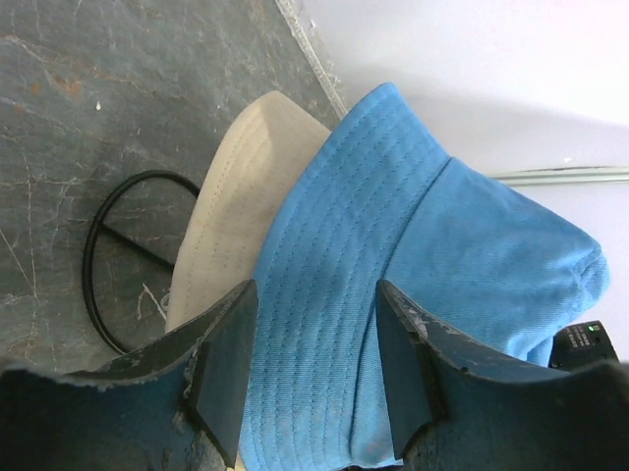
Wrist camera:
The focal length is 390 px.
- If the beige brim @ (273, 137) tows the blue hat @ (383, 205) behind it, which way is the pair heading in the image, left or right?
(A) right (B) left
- B
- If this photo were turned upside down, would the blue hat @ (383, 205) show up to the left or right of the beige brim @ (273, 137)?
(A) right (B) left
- B
